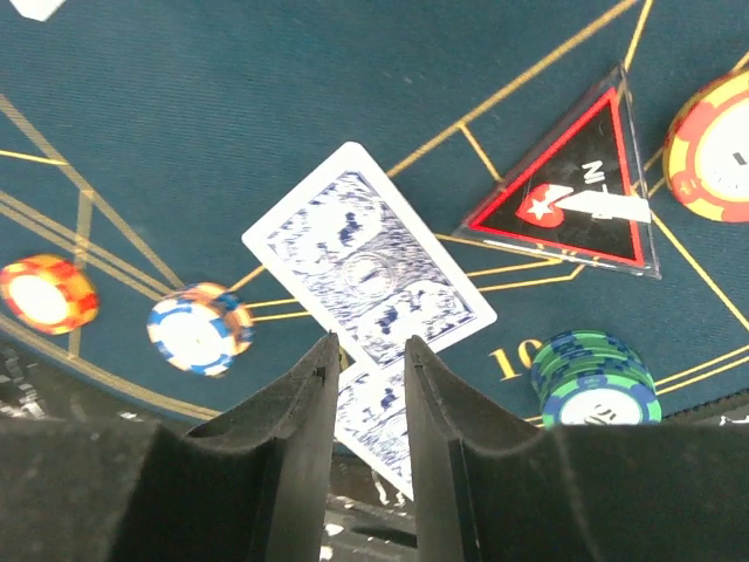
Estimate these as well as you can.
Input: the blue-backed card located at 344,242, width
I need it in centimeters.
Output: 8.8
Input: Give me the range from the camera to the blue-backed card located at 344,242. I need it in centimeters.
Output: 18.0
